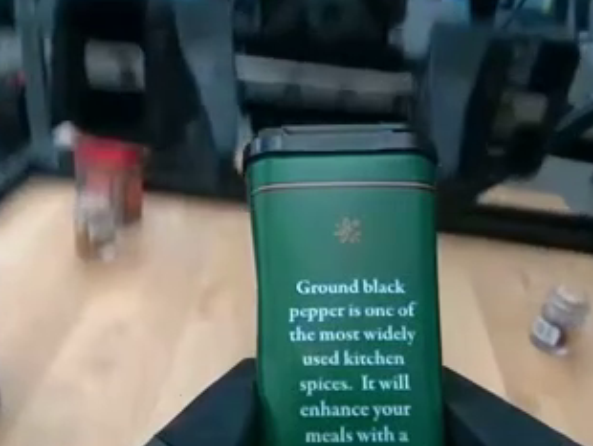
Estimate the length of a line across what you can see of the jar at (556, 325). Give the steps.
Physical span ≈ 6.0 cm
Endpoints: (544, 349), (575, 292)
Span in pixels = √((575 - 544)² + (349 - 292)²) = 65 px
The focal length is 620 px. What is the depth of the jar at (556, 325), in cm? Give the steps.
Depth = focal length × physical span / span in pixels = 620 × 6.0 / 65 = 57.2 cm
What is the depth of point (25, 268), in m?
0.605
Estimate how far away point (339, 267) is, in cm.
9.1
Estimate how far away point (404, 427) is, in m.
0.085
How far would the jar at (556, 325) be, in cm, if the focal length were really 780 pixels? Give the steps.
Depth = focal length × physical span / span in pixels = 780 × 6.0 / 65 = 72.0 cm
